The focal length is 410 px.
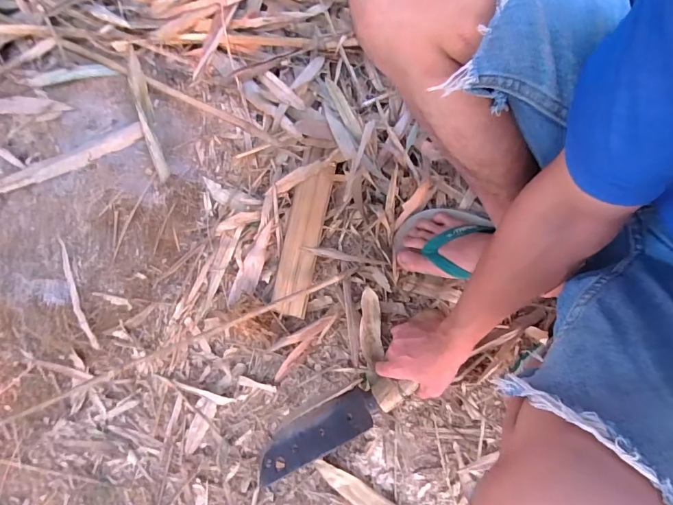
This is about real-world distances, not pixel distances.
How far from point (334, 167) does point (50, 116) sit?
0.48m

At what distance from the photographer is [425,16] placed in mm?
283

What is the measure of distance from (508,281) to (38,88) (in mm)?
792

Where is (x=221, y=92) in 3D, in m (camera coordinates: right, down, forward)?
(-0.193, -0.268, 0.688)

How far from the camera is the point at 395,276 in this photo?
0.64m

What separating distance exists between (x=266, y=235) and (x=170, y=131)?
0.23m

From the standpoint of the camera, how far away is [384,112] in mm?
643

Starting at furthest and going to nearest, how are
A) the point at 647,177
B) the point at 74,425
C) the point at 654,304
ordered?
1. the point at 74,425
2. the point at 654,304
3. the point at 647,177

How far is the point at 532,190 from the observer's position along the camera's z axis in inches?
13.94

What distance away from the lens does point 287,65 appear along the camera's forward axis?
680mm

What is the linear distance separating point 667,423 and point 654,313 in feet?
0.36

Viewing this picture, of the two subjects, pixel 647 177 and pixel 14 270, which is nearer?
pixel 647 177

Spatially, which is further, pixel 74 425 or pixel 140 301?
pixel 74 425

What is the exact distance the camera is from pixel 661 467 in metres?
0.20

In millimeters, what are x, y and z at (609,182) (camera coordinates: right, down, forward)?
(183, -47, 274)

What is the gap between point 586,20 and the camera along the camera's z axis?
30.2 cm

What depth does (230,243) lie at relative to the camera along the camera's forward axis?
674 millimetres

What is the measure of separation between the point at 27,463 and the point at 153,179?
0.60m

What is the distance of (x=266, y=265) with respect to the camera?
26.95 inches

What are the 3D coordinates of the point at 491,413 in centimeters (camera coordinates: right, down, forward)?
(23.0, 23.8, 60.6)

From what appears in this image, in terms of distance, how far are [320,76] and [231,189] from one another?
237 mm

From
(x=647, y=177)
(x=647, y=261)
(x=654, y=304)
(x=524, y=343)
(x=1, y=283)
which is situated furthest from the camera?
(x=1, y=283)

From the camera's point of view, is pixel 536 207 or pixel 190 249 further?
pixel 190 249
